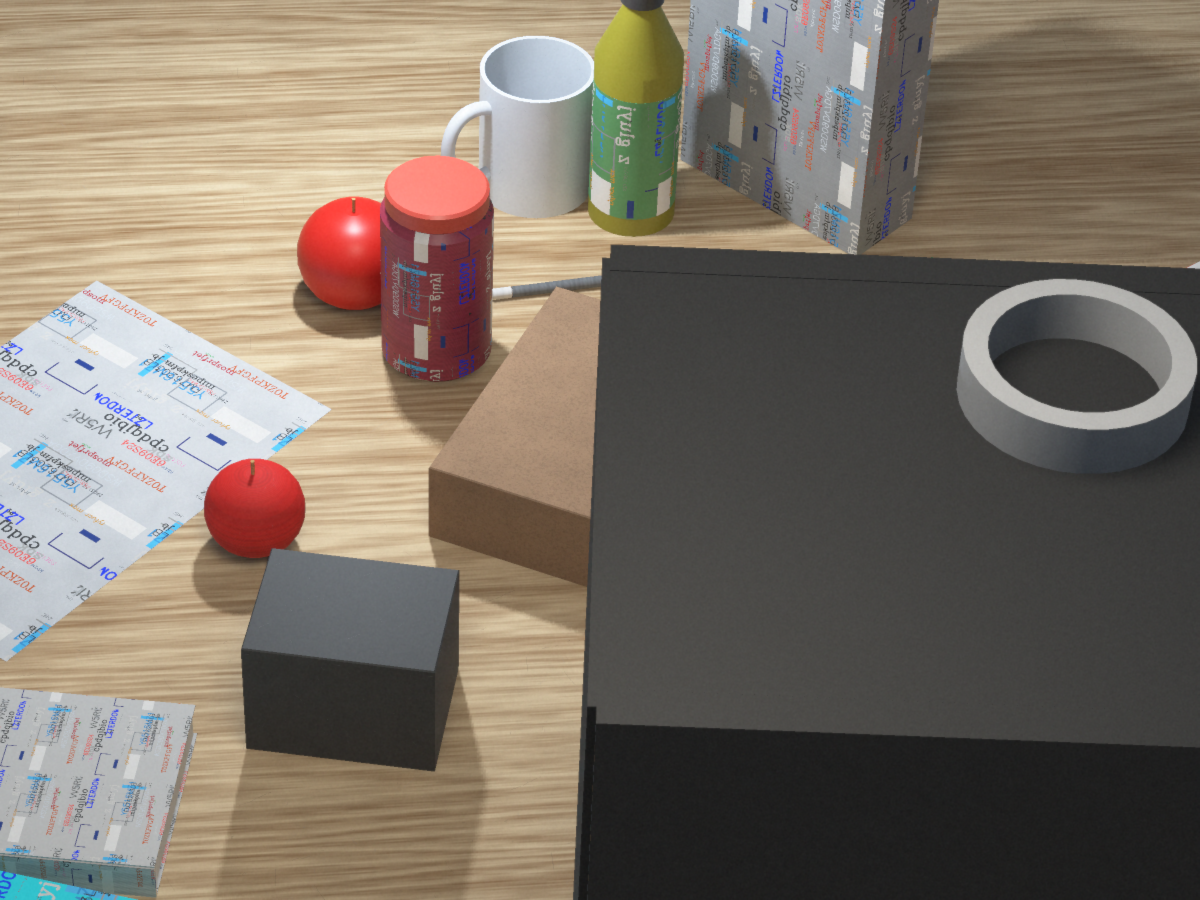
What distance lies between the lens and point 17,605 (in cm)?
197.5

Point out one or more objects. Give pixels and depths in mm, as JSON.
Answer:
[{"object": "mug", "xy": [532, 125], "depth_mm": 2228}]

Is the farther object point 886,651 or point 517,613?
point 517,613

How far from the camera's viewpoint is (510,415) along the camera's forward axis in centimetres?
203.3

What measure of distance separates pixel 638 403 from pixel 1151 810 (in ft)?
0.892

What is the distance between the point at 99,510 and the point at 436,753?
30.4 centimetres

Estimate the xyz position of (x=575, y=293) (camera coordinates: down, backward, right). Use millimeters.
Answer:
(-102, -2126, -16)

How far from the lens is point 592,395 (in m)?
2.050

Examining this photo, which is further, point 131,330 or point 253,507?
point 131,330

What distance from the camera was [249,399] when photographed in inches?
83.66

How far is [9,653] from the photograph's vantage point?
194.5cm

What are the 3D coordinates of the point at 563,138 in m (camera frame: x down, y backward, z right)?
(-0.215, -2.241, -0.025)

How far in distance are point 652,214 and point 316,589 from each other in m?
0.497

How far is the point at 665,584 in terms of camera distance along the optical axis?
126.3 cm

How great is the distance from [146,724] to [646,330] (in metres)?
0.605

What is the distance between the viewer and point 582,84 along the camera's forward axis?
89.65 inches

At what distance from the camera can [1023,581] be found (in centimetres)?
127.1

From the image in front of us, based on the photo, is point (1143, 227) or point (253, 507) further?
point (1143, 227)
